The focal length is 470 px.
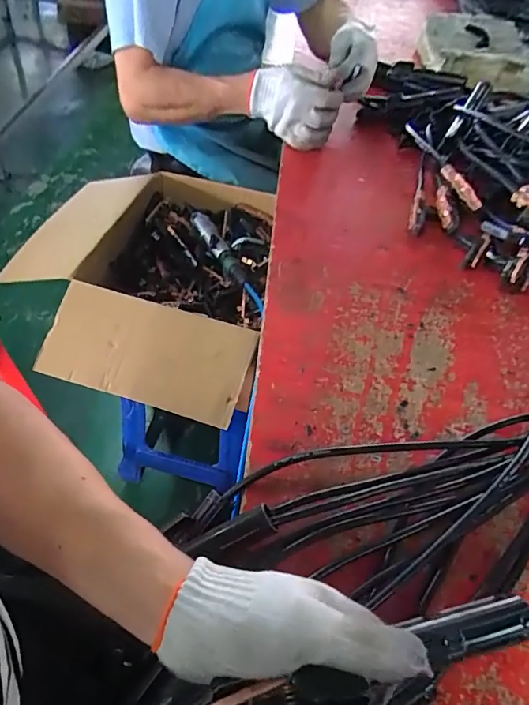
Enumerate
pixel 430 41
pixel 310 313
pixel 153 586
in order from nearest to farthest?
pixel 153 586 → pixel 310 313 → pixel 430 41

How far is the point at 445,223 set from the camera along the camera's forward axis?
0.82 m

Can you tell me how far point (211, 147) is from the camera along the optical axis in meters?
1.08

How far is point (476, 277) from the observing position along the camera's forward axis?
749 mm

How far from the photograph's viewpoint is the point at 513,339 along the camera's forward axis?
0.67 m

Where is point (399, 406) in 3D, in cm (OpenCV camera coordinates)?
(15.2, 7.4, 56.3)

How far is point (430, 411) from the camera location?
0.56m

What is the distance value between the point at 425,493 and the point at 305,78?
750 millimetres

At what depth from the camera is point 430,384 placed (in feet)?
1.94

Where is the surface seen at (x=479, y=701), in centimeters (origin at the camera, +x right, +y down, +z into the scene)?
(17.2, 28.2, 34.1)

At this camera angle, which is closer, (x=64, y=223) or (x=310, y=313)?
(x=310, y=313)

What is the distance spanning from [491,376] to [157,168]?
33.42 inches

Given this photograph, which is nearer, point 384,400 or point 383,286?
point 384,400

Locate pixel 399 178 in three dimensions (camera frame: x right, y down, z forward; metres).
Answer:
(0.220, -0.271, 0.932)

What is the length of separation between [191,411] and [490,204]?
56.9cm

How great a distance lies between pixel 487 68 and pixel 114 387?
3.432 ft

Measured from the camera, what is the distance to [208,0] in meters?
0.99

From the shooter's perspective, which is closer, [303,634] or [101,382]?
[303,634]

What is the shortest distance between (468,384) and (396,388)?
0.09m

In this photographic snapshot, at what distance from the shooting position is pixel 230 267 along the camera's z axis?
3.094 ft

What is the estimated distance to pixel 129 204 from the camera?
105.2 centimetres

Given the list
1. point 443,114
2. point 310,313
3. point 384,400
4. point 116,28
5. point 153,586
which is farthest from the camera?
point 443,114

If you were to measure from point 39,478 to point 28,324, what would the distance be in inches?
63.42
